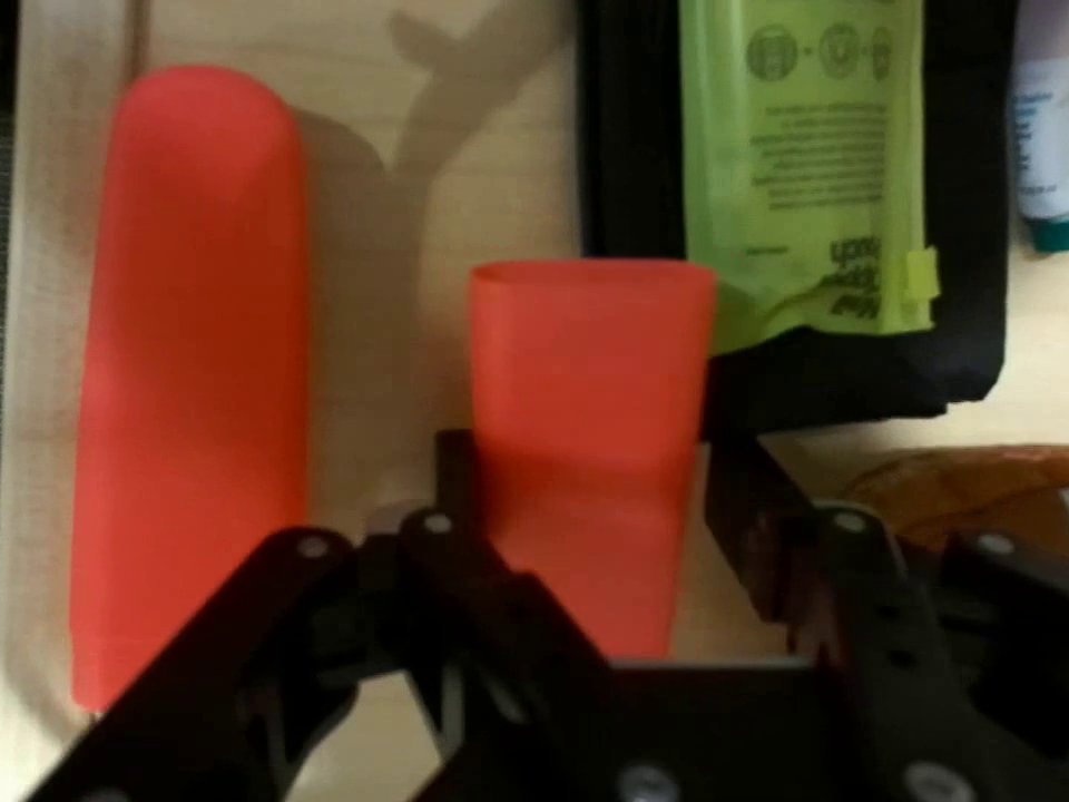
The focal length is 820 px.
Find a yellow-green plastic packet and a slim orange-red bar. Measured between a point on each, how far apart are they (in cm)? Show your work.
Yellow-green plastic packet: at (804, 140), depth ≈ 15.3 cm
Slim orange-red bar: at (591, 330), depth ≈ 14.1 cm
Gap in the image plane ≈ 5.6 cm
Depth gap = 15.3 - 14.1 = 1.2 cm
Straight-line distance = sqrt(gap in the image plane^2 + depth gap^2) = sqrt(5.6^2 + 1.2^2) = 5.7 cm
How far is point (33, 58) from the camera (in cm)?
14.4
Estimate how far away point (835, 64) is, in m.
0.152
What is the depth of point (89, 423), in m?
0.146
